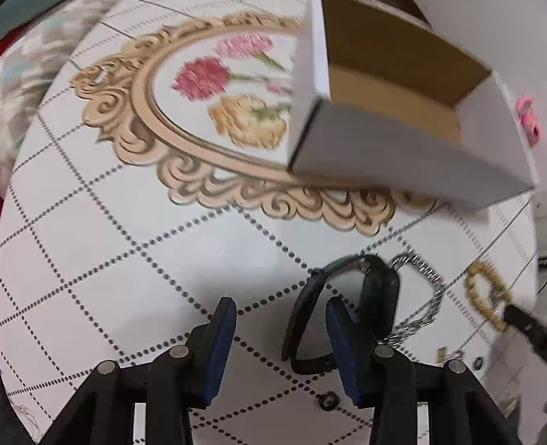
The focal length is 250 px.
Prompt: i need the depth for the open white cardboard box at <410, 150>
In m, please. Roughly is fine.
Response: ~0.11 meters

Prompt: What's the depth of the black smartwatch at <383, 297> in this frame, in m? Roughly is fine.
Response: ~0.11 meters

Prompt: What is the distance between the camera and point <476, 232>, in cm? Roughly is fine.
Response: ~17 centimeters

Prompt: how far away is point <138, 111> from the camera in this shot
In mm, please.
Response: ~149 millimeters

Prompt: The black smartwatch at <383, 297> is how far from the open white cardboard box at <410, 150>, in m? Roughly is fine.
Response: ~0.07 meters

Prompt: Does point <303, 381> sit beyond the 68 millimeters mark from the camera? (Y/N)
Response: Y

